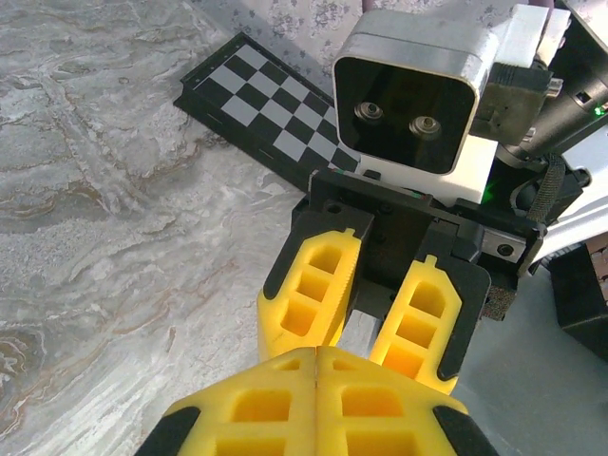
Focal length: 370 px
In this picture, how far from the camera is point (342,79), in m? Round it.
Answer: 0.11 meters from the camera.
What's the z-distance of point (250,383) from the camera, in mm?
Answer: Roughly 72 millimeters from the viewpoint.
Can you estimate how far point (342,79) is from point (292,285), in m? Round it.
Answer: About 0.07 meters, straight-line.
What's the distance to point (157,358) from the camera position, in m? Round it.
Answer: That's 0.33 meters.
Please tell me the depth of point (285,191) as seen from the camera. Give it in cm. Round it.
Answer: 51 centimeters, roughly.
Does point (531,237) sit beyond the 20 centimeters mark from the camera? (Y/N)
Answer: N.
